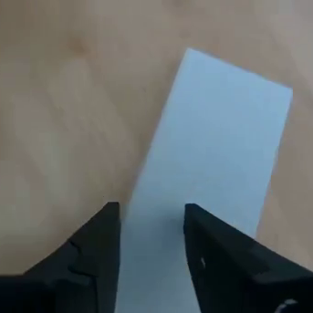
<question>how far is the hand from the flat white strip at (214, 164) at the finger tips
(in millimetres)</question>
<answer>38</answer>
